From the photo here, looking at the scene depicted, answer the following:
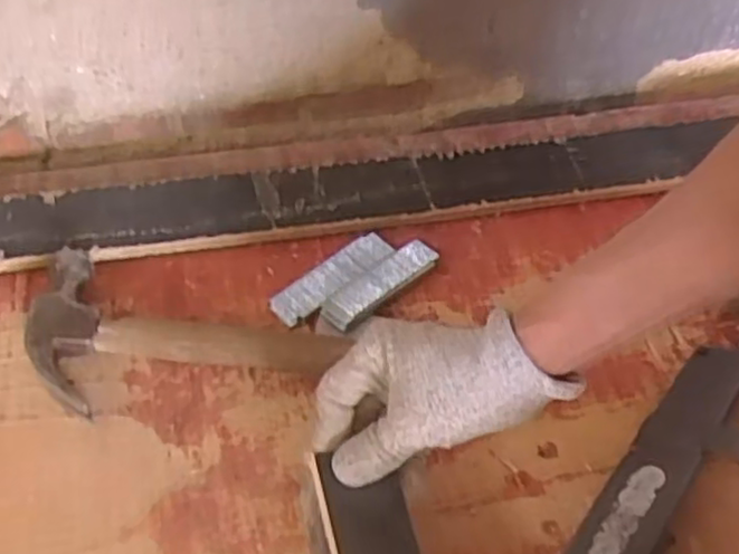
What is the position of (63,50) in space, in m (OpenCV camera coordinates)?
(-0.245, -0.181, 0.607)

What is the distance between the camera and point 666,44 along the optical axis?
79.2 cm

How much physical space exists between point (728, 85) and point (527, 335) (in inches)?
23.96

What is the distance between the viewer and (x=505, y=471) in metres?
0.530

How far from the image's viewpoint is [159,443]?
20.26 inches

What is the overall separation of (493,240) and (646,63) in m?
0.295

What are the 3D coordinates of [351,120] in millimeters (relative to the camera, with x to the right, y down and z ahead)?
(-18, -154, 759)

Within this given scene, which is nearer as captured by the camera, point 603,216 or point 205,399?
point 205,399

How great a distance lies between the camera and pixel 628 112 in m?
0.793

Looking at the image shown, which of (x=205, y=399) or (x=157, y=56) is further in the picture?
(x=157, y=56)

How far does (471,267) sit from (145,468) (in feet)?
0.979

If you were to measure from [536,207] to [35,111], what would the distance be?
442 millimetres

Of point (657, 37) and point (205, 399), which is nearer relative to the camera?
point (205, 399)

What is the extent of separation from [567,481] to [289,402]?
0.648ft

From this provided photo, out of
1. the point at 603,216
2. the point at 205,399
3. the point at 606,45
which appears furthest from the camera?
the point at 606,45

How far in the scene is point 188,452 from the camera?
1.684ft

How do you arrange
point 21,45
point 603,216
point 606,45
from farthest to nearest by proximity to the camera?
point 606,45 > point 603,216 > point 21,45

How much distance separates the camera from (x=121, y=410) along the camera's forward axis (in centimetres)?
52.7

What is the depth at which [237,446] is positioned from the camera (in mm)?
520

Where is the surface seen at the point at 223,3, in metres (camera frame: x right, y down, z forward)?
(-0.118, -0.221, 0.619)

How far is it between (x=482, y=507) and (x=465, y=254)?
0.709ft

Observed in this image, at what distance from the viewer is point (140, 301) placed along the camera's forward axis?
1.892ft

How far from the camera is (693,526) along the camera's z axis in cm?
52.2
